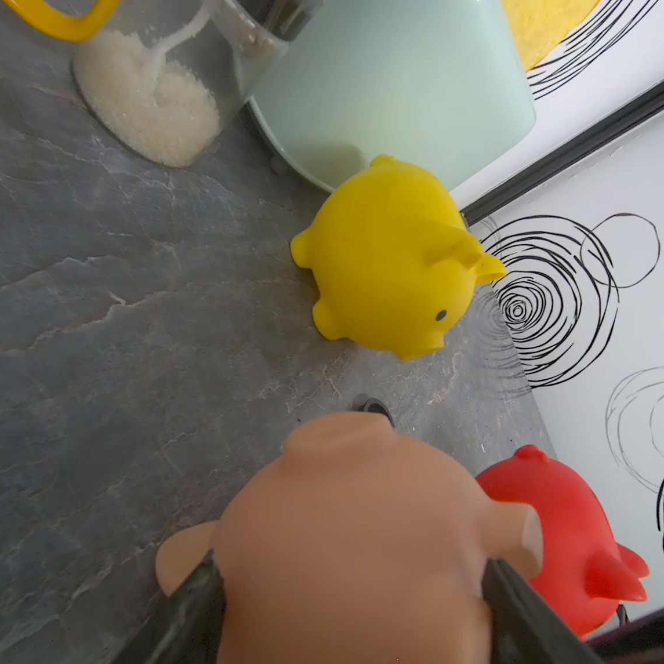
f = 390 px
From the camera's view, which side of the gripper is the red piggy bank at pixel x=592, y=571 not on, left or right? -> left
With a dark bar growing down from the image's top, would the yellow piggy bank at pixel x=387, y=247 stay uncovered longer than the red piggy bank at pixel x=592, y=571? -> no
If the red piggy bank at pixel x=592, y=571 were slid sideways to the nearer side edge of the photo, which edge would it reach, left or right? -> right
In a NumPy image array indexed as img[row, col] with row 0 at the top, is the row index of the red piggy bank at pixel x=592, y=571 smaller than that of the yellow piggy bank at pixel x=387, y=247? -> no
